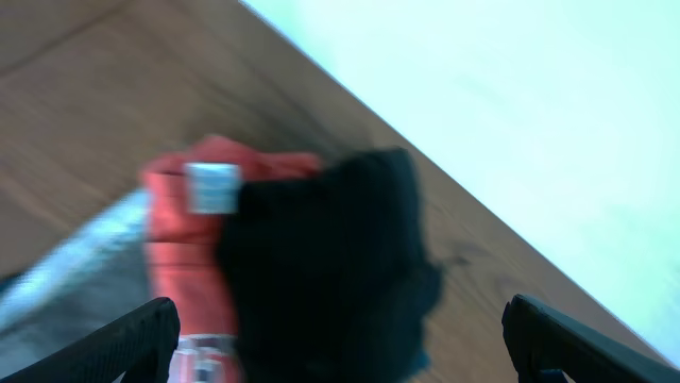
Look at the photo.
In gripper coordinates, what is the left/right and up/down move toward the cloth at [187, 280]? Left: 9.7 centimeters and down: 7.3 centimeters.
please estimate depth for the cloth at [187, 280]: 21.7 centimeters.
